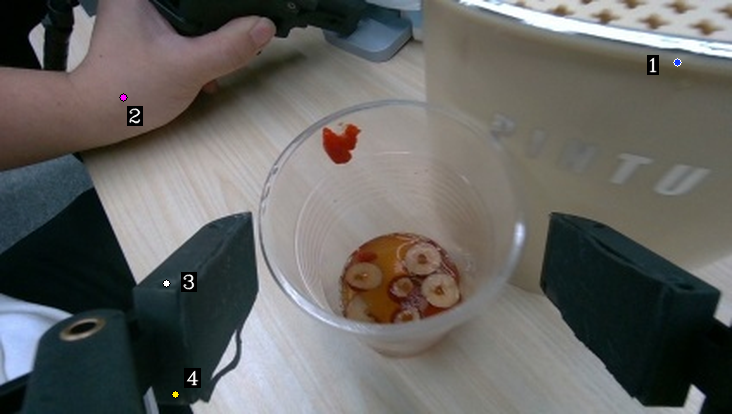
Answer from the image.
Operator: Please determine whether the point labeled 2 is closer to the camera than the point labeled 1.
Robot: No.
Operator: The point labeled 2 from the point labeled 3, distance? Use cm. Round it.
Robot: 20 cm.
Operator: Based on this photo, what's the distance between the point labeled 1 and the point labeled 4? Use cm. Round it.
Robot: 11 cm.
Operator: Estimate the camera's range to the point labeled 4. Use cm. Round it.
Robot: 7 cm.
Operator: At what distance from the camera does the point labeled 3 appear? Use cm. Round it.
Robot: 6 cm.
